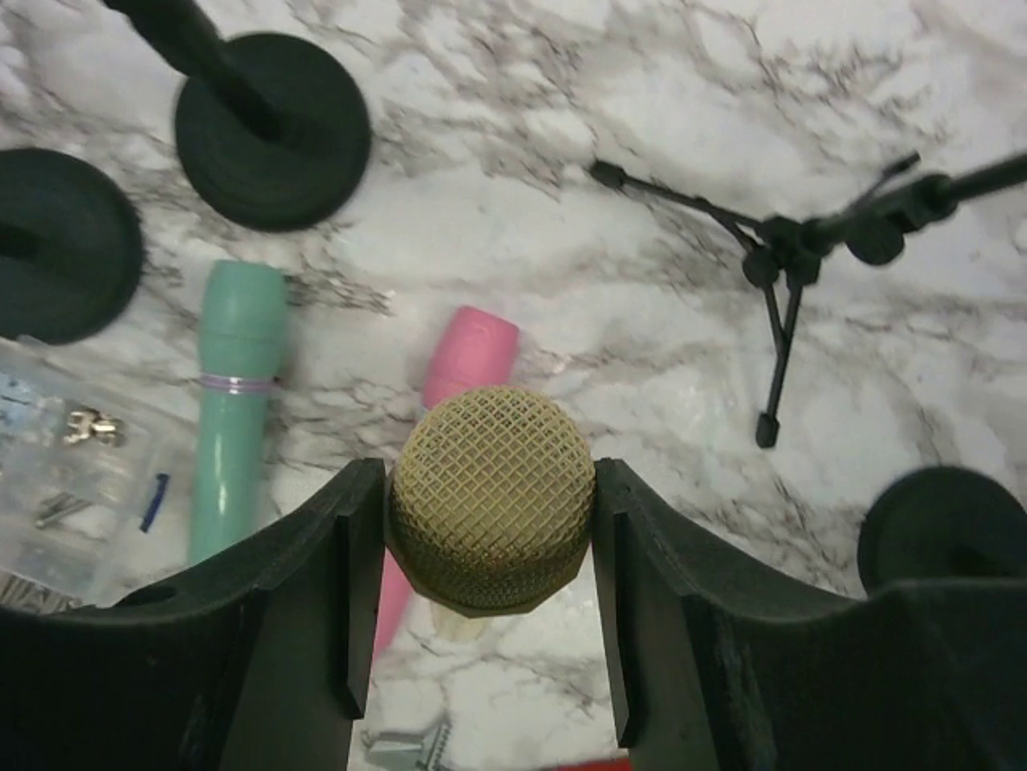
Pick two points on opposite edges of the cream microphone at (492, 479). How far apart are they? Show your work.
True size ~ 4.8 cm
Endpoints: (479, 617), (502, 386)
Apparent size = sqrt((502 - 479)**2 + (617 - 386)**2) = 232 px
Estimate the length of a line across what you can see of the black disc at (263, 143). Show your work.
True size ~ 10.8 cm
Endpoints: (206, 201), (341, 66)
Apparent size = sqrt((341 - 206)**2 + (201 - 66)**2) = 191 px
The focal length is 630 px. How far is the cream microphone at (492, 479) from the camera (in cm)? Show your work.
Depth = focal length * true size / apparent size = 630 * 4.8 / 232 = 13.0 cm
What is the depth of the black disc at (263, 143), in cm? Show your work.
Depth = focal length * true size / apparent size = 630 * 10.8 / 191 = 35.6 cm
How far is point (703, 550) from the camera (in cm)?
8.7
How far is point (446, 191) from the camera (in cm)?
37.3
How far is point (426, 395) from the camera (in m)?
0.344
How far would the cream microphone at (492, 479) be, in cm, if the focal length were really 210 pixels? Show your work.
Depth = focal length * true size / apparent size = 210 * 4.8 / 232 = 4.3 cm
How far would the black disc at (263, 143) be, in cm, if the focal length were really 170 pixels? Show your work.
Depth = focal length * true size / apparent size = 170 * 10.8 / 191 = 9.6 cm
